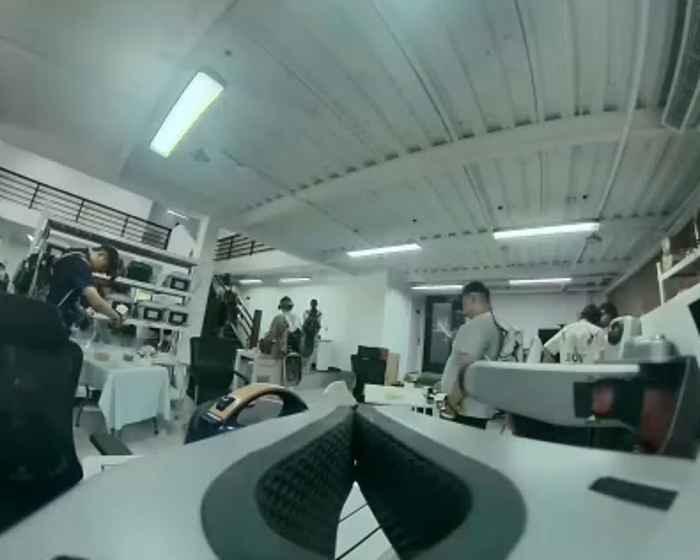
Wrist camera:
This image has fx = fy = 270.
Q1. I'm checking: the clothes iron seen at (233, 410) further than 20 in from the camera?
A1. no

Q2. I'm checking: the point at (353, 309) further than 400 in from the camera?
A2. no

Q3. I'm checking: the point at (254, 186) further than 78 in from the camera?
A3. yes

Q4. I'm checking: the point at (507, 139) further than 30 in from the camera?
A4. yes

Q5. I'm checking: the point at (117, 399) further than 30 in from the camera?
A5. yes

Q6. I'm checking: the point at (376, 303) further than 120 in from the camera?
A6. yes

